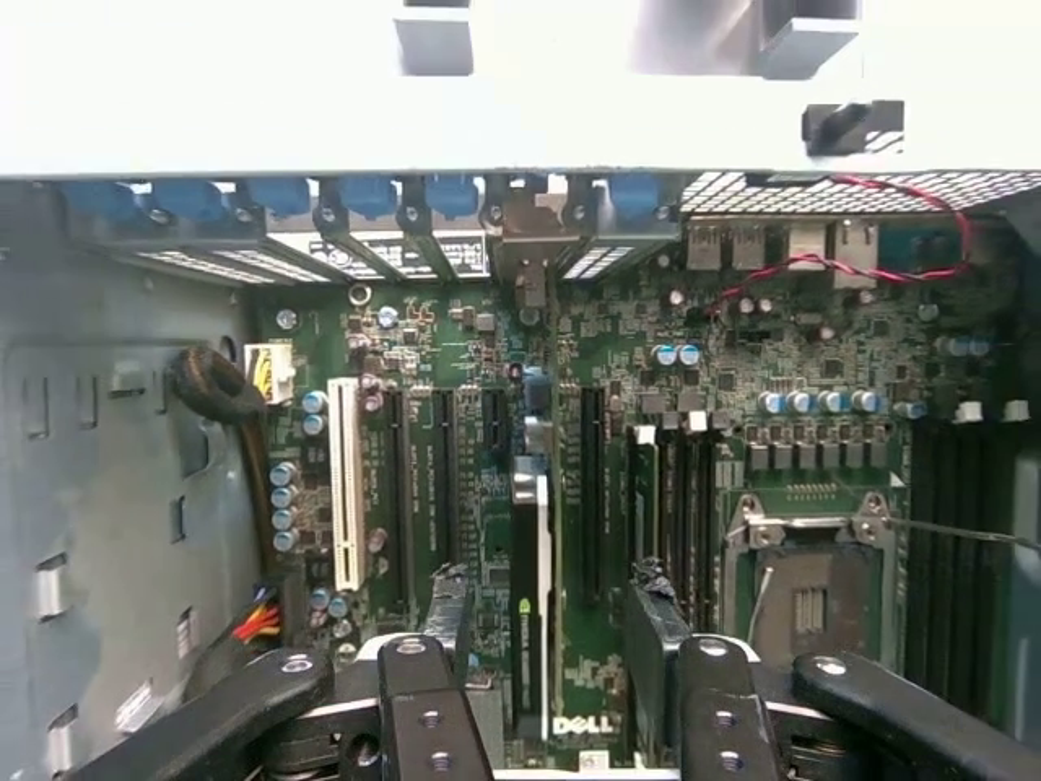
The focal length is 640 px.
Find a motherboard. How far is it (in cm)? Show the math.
Position in the image: (695, 423)
Endpoints: (276, 527), (911, 471)
Apparent size = √((911 − 276)² + (527 − 471)²) = 637 px
Actual size ≈ 27.2 cm
Depth = focal length × actual size / apparent size = 640 × 27.2 / 637 = 27.3 cm
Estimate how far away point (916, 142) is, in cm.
11.8
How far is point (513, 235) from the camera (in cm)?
15.8
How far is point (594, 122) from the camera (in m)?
0.115
